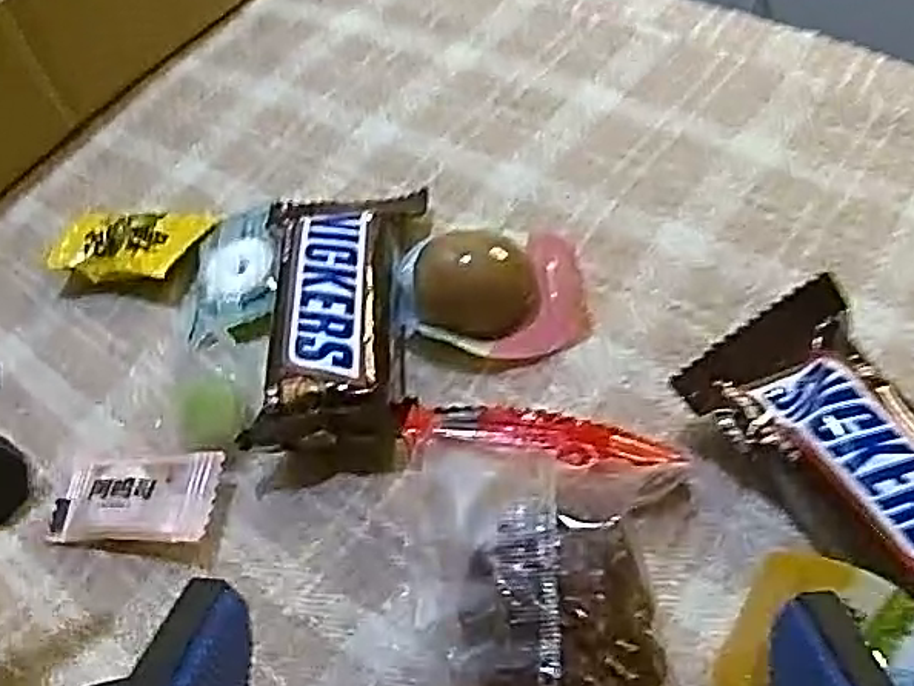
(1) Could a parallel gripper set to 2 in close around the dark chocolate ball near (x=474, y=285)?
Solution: yes
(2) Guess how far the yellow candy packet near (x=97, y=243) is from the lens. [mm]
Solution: 248 mm
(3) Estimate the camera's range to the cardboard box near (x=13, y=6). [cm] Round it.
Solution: 25 cm
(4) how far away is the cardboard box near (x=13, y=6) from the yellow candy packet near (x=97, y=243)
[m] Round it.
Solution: 0.09 m
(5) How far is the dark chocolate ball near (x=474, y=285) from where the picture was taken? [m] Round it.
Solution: 0.21 m
